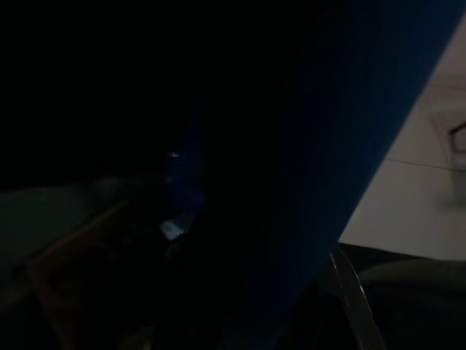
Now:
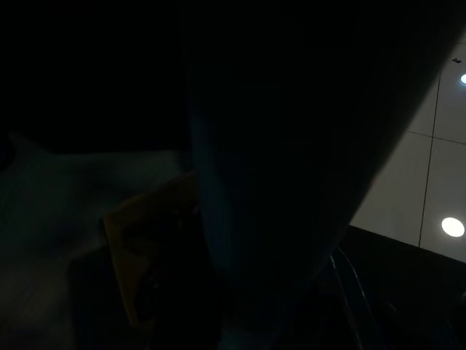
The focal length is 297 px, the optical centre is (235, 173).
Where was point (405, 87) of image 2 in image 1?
on the gripper
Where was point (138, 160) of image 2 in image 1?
[40, 199]
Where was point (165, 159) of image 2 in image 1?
[72, 194]
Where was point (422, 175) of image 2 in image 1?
hidden
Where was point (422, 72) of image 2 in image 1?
on the gripper
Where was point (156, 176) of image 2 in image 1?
[64, 213]
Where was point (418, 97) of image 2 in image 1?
on the gripper
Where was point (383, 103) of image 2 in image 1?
on the gripper
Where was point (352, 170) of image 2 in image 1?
on the gripper
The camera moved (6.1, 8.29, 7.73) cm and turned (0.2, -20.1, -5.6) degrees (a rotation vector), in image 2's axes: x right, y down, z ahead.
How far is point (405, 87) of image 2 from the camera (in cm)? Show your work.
Same point in image 1: it moves with the camera, so can't triangulate
Depth by eye ≈ 5.1 cm
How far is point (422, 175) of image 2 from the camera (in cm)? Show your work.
Same point in image 1: hidden, so can't triangulate
Depth by eye ≈ 92.4 cm
